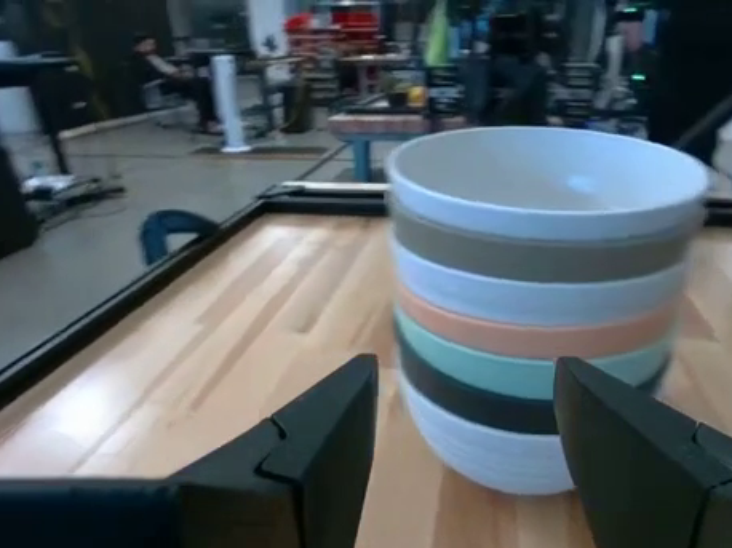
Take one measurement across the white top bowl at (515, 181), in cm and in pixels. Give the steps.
Actual size: about 12.8 cm
Edge pixels: (387, 175), (706, 191)
Size in pixels = sqrt((706 - 387)^2 + (191 - 175)^2) = 319 px
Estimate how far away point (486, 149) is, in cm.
30.8
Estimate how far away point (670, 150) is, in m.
0.259
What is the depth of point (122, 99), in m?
4.707
